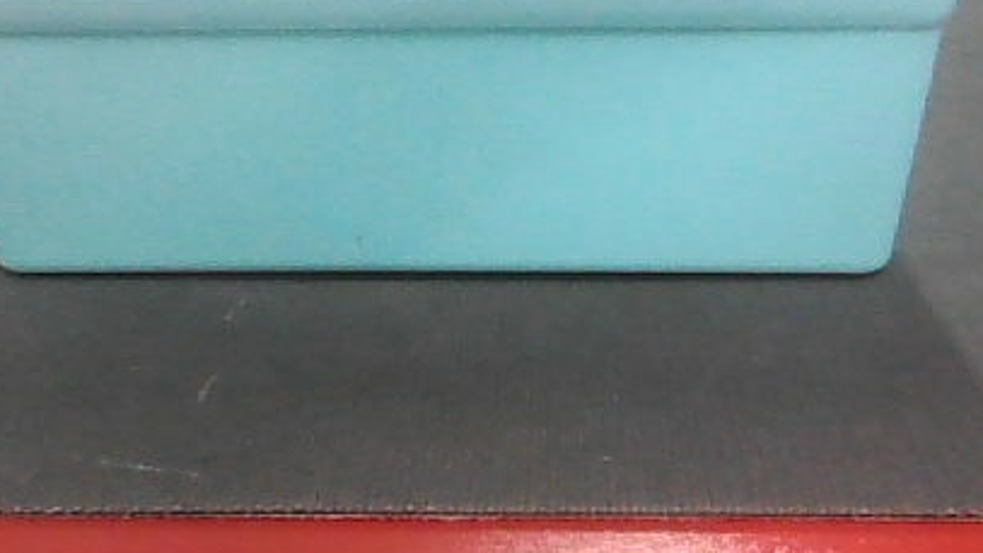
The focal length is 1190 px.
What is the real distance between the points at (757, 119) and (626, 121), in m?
0.040
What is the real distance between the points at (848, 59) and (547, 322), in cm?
12.2
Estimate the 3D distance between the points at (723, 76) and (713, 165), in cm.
2.9
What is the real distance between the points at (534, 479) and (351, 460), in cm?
4.8
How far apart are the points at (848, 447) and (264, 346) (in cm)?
17.2
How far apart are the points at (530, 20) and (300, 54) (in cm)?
7.1
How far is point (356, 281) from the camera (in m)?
0.394
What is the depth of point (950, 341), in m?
0.356
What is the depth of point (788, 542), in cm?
28.0
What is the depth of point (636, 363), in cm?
34.9
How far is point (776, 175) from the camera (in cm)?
37.3
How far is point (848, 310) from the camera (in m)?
0.372
